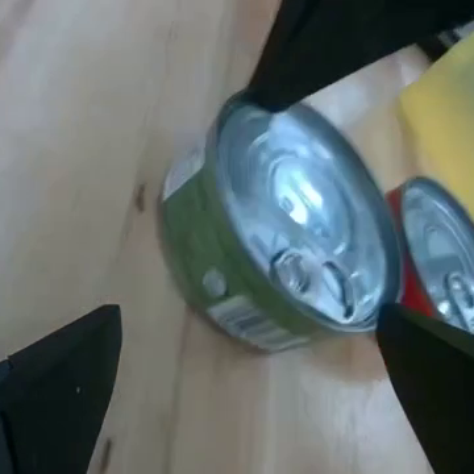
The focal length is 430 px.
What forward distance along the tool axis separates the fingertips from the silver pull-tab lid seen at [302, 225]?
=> 30 mm
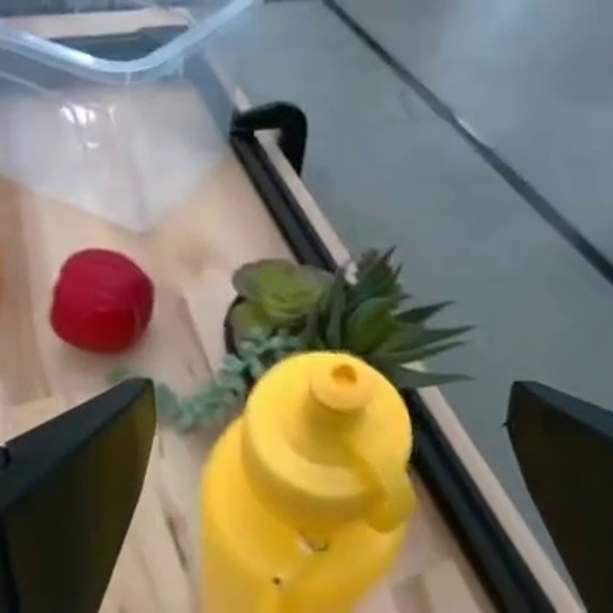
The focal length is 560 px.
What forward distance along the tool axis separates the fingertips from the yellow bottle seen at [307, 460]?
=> 24 mm
